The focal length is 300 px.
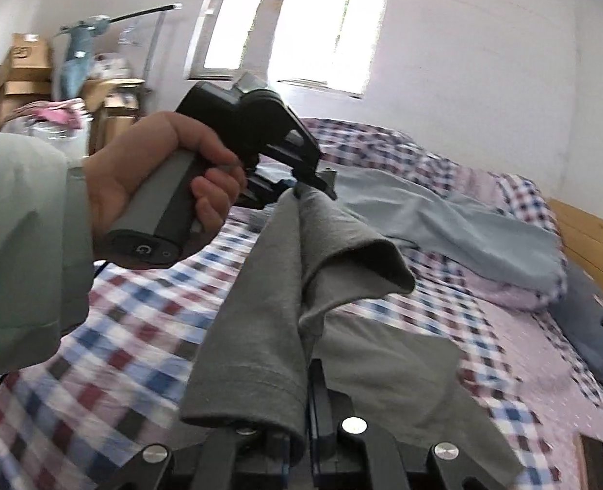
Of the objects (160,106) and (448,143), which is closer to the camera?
(448,143)

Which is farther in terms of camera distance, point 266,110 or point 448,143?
point 448,143

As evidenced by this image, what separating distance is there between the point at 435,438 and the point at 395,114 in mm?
1376

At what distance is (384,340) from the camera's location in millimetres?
353

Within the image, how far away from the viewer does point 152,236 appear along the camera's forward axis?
0.440 feet

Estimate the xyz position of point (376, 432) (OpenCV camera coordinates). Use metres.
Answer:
(0.021, 0.051, 0.068)

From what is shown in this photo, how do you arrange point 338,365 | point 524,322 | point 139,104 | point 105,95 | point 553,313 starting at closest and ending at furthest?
point 338,365
point 524,322
point 553,313
point 105,95
point 139,104

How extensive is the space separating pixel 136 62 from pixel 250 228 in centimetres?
155.4

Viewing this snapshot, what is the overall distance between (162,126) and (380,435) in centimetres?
18.7

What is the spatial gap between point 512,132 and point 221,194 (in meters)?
1.578

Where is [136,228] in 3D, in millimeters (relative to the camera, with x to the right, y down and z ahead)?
(-80, -11, 129)

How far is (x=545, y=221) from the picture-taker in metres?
0.679

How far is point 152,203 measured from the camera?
0.142 meters

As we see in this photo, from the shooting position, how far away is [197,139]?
17.5cm

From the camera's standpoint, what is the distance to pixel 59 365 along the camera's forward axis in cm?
19.6

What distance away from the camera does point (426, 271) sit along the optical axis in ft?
2.320

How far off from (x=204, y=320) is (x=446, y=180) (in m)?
0.967

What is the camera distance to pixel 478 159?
1237mm

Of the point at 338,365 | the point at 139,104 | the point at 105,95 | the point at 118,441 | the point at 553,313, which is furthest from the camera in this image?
the point at 139,104

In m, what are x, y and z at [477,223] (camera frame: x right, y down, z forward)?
(0.517, -0.081, 0.776)

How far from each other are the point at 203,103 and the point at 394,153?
2.982 feet

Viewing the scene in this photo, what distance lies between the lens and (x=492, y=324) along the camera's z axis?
51.5cm

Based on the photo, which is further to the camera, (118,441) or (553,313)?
(553,313)
